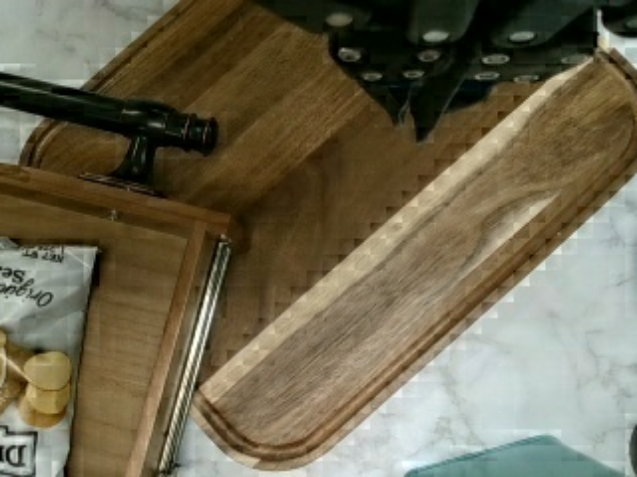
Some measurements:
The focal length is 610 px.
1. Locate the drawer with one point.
(134, 299)
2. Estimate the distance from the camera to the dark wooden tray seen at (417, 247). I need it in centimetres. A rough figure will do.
43 centimeters
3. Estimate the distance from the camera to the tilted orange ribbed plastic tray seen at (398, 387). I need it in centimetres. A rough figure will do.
not visible
